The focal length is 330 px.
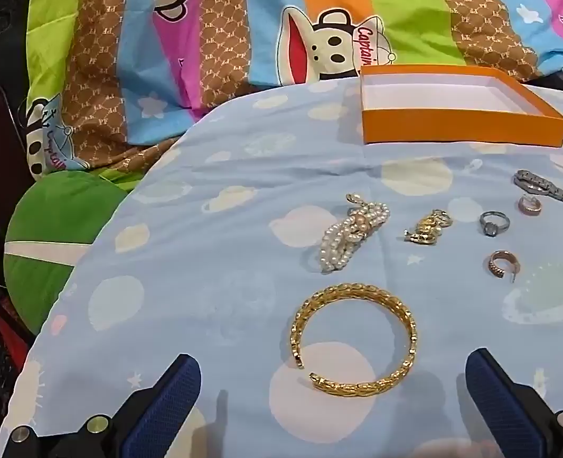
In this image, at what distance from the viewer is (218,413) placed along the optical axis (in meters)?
0.13

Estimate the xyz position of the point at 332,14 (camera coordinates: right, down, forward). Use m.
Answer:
(0.080, -0.410, 0.514)

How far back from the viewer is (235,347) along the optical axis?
15.5 cm

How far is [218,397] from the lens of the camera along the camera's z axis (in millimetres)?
135

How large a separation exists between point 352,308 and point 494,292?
7.6 centimetres

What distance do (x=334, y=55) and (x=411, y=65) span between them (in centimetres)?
16.7

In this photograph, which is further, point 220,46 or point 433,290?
point 220,46

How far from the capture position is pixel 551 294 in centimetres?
12.4

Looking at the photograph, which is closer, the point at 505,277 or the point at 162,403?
the point at 162,403

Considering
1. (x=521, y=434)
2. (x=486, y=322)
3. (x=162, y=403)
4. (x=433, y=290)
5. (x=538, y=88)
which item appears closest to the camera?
(x=521, y=434)

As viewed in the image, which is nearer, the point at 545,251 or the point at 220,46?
the point at 545,251

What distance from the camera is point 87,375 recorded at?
0.16 metres

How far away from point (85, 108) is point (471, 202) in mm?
639

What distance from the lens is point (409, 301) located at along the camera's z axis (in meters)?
0.15

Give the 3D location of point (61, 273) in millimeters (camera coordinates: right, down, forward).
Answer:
(-346, 58, 419)

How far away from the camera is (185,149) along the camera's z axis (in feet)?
1.25

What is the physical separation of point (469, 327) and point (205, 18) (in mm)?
729

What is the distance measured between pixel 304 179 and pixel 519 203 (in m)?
0.17

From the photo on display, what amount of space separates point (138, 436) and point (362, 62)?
2.016 ft

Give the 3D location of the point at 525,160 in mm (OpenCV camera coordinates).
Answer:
(198, -63, 210)

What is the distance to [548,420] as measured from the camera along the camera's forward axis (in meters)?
0.05

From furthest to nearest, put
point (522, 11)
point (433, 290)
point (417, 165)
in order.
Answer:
1. point (522, 11)
2. point (417, 165)
3. point (433, 290)

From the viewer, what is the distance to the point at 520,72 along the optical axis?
1.406 feet
